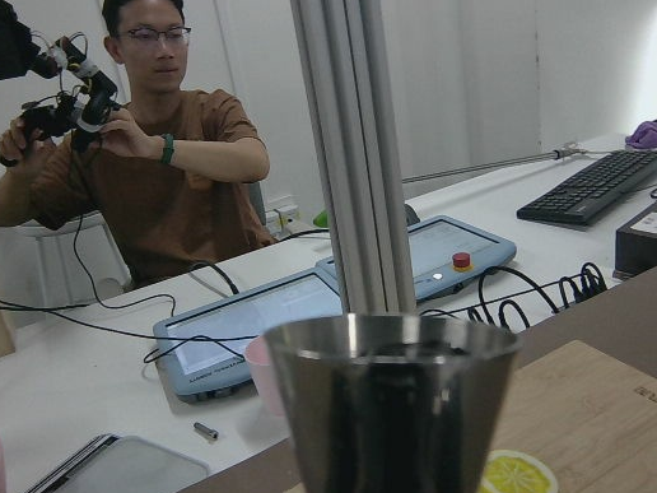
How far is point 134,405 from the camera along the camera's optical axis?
807mm

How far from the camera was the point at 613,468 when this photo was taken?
1.447 feet

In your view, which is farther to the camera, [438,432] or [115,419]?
[115,419]

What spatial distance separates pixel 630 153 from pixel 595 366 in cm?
100.1

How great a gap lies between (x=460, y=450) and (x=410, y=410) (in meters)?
0.026

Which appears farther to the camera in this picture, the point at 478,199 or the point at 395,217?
the point at 478,199

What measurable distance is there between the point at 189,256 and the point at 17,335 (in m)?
0.480

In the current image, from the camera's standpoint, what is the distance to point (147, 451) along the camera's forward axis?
2.184 ft

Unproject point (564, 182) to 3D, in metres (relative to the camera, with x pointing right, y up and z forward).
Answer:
(0.512, 0.138, 1.277)

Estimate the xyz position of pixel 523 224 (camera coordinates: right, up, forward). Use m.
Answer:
(0.381, 0.042, 1.153)

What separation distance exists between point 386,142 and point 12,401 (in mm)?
705

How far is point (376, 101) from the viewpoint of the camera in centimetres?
46.1

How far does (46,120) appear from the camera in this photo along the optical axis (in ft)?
3.405

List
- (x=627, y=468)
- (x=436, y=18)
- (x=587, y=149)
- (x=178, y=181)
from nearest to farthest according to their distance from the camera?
(x=627, y=468) < (x=178, y=181) < (x=587, y=149) < (x=436, y=18)

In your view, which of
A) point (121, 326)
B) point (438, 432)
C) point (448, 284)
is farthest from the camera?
point (121, 326)

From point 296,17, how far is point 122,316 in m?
0.779

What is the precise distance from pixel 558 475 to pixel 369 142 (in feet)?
0.947

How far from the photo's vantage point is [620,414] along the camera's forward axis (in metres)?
0.490

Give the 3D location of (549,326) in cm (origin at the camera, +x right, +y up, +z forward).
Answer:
(24.2, -8.8, 65.0)

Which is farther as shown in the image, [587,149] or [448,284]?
[587,149]

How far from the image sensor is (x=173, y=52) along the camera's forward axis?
1.320 metres

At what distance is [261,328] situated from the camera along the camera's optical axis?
88.8cm

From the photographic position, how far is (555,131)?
235.7 cm
